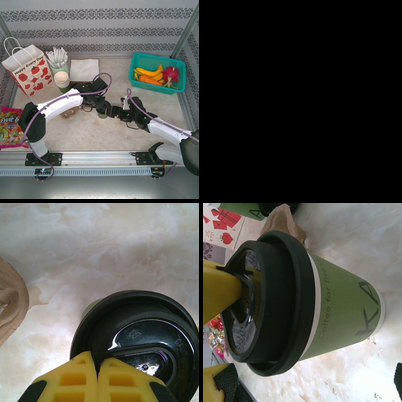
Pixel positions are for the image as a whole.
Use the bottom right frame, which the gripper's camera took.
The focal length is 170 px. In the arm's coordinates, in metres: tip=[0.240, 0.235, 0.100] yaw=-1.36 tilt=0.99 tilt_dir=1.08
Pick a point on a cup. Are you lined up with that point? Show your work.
Cup: pixel (343, 310)
Spot straight below the gripper: (391, 354)
Gap right in the image ~ 0.007 m (as if seen from straight overhead; perspective puts the point's pixel left of the landing spot)
Gap up in the image ~ 0.034 m
Image right, in the arm's axes = (cos(yaw), sin(yaw)) = (cos(-1.36), sin(-1.36)) = (0.209, -0.978)
Image up, in the arm's axes = (-sin(yaw), cos(yaw)) = (0.978, 0.209)
Move = gap right * image right + gap up * image up = 0.007 * (0.209, -0.978) + 0.034 * (0.978, 0.209) = (0.035, 0.000) m
Target = tip + move = (0.240, 0.235) + (0.035, 0.000) = (0.275, 0.235) m
Distance to move = sqrt(0.035**2 + 0.000**2) = 0.035 m
Lined up (within 0.02 m)? 0.035 >= 0.02, so no
